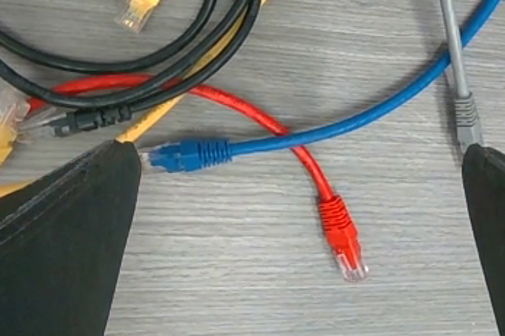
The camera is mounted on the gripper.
hmm, the red plug at x=338, y=225... left of my hand or right?
right
If the hand keeps moving straight where it points, how far until the fingertips are level with the red plug at x=338, y=225? In cm, please. A rough figure will do.
about 4 cm
